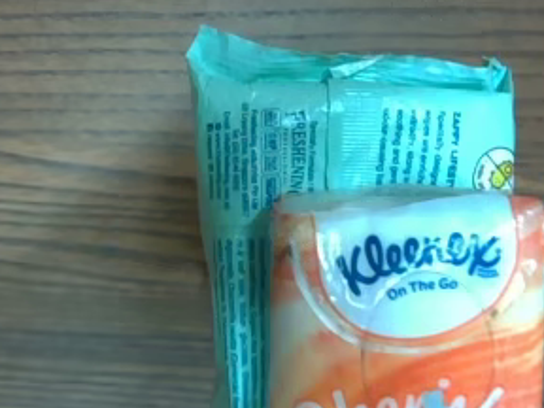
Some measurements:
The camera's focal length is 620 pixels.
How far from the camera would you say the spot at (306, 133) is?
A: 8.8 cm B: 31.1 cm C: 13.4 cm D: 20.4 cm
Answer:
C
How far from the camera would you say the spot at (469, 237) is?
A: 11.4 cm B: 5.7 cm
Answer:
A
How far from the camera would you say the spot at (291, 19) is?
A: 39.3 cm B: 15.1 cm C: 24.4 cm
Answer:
C
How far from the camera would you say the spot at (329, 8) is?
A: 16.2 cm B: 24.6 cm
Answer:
B
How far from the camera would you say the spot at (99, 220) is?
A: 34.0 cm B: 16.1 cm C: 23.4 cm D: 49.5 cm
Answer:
C
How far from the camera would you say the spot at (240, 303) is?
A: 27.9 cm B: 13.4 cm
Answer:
B
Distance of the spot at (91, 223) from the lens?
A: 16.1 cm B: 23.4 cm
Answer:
B
